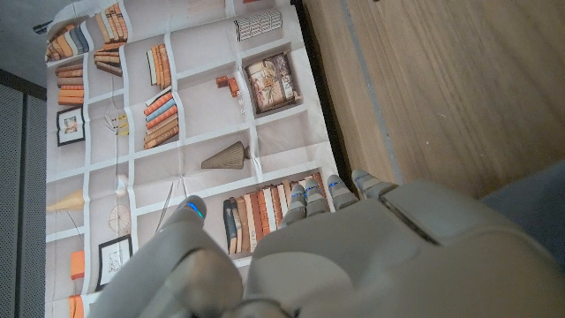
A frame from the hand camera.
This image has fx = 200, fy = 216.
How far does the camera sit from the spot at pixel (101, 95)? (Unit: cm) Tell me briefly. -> About 61.5 cm from the camera.
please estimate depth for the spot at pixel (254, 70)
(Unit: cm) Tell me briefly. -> Maybe 54.5 cm.
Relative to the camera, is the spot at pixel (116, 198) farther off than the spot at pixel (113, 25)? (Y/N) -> N
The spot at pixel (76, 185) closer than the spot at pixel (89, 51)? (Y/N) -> Y
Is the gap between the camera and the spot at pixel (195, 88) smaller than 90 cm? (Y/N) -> Y
